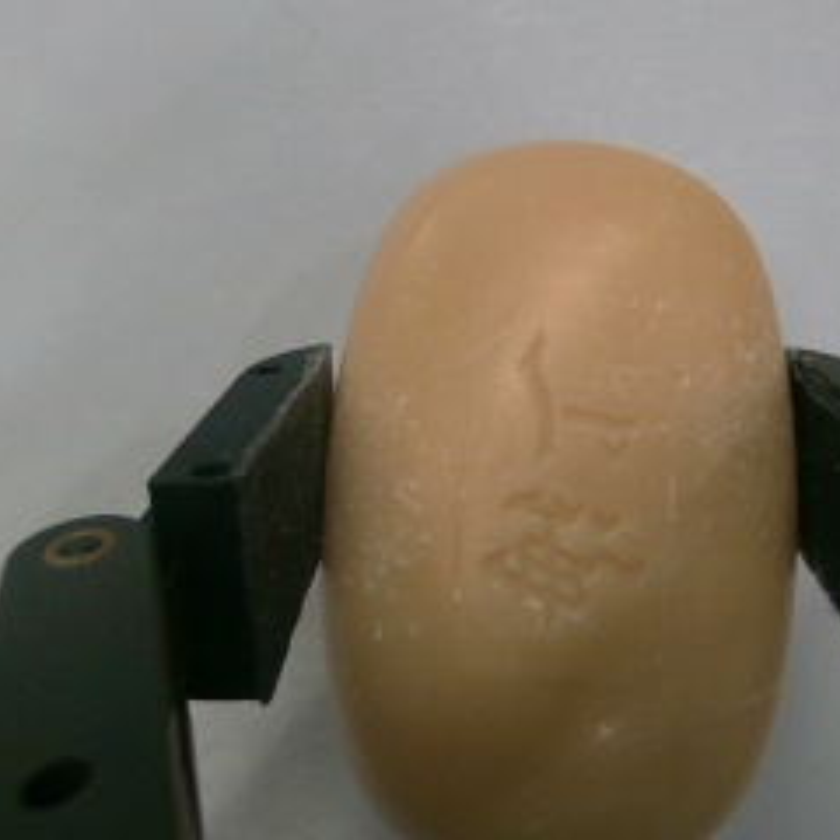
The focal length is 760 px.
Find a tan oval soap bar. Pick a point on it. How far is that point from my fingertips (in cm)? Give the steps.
Where the fingertips would meet: at (541, 387), depth ≈ 10.8 cm
Tan oval soap bar: at (561, 547), depth ≈ 8.1 cm
Ahead = object depth - fingertip depth = 8.1 - 10.8 = -2.7 cm
Right of the fingertips ≈ 0.1 cm
Down from the fingertips ≈ 1.8 cm
Straight-line distance = √(ahead² + right² + down²) = √((-2.7)² + 0.1² + 1.8²) = 3.2 cm
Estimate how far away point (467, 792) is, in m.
0.081
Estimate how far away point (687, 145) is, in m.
0.139
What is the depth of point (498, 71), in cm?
14.2
